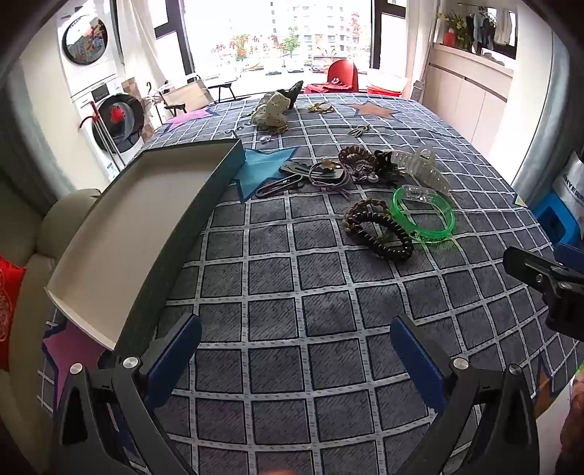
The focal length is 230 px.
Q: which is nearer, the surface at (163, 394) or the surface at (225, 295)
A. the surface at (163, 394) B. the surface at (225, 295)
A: A
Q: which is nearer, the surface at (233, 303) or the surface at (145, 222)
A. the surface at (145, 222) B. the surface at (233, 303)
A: B
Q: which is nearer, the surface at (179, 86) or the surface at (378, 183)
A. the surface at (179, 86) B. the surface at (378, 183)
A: B
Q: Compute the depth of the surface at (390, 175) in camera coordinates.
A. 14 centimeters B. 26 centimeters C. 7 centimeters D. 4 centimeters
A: B
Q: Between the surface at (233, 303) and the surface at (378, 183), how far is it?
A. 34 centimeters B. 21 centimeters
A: B
